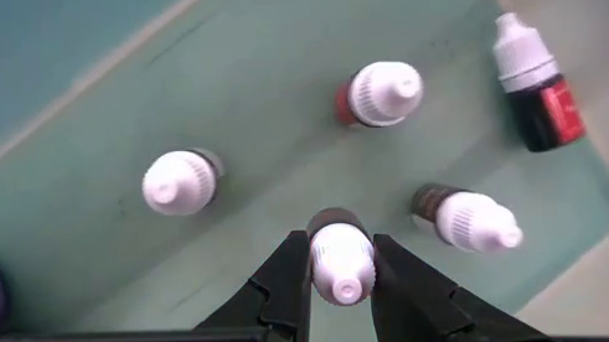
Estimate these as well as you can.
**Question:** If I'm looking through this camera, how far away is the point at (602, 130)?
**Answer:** Approx. 0.152 m

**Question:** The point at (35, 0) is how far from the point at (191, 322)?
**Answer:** Approx. 0.118 m

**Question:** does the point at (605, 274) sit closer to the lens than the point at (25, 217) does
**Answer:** No

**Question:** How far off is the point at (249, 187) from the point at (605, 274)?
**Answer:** Approx. 0.147 m

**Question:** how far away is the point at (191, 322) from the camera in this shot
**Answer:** Approx. 0.143 m

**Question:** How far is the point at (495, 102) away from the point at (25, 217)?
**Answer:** Approx. 0.169 m

